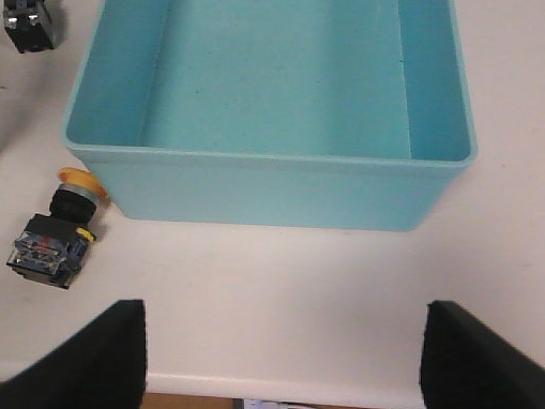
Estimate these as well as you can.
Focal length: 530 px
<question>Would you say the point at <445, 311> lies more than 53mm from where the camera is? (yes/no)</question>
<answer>yes</answer>
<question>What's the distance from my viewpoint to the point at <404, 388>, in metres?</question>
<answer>Approximately 0.343m.</answer>
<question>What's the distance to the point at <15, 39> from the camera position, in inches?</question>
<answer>Estimated at 18.1in.</answer>
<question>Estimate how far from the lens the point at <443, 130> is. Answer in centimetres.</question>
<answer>Close to 35.6cm.</answer>
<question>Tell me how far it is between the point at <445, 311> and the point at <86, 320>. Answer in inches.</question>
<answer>It comes to 12.0in.</answer>
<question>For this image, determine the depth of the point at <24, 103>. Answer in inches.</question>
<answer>It's about 17.7in away.</answer>
